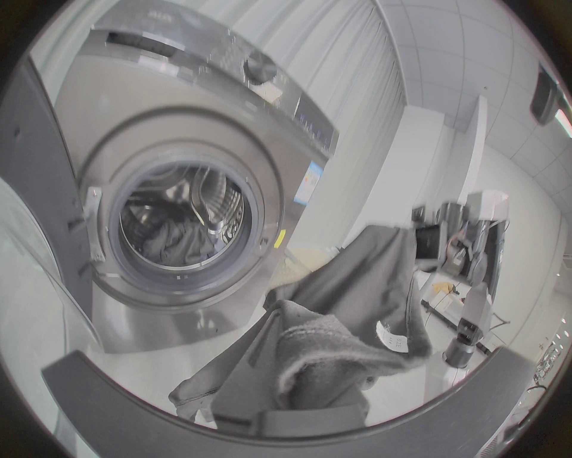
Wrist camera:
the spot at pixel <161, 161> depth from viewpoint: 18 cm
estimated 3D distance, the spot at pixel <161, 161> to the spot at pixel <343, 162>: 154 cm
estimated depth of the spot at pixel <264, 249>: 44 cm
the spot at pixel <336, 185> depth from viewpoint: 152 cm
